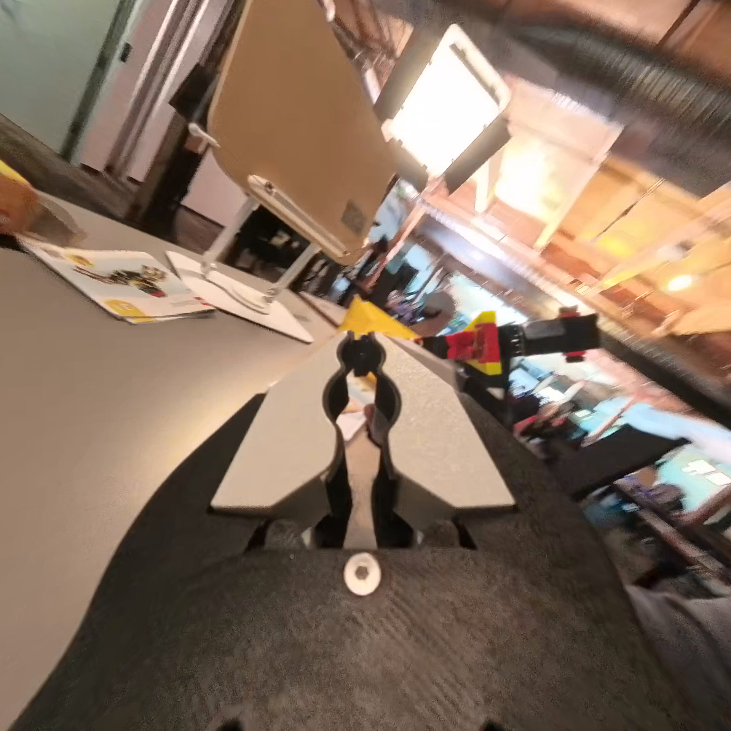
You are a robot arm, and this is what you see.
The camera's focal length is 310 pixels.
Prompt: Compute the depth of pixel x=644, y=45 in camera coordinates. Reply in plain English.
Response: It's roughly 173 cm from the lens.

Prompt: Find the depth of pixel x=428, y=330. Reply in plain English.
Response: It's about 205 cm away.

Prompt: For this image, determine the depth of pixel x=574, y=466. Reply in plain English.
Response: It's 123 cm away.

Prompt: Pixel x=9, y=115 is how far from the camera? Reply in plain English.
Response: Pixel x=9, y=115 sits about 283 cm away.

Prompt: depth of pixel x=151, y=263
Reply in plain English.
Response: Roughly 36 cm.

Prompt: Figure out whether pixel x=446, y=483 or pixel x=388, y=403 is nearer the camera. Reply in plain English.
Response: Pixel x=446, y=483 is nearer the lens.

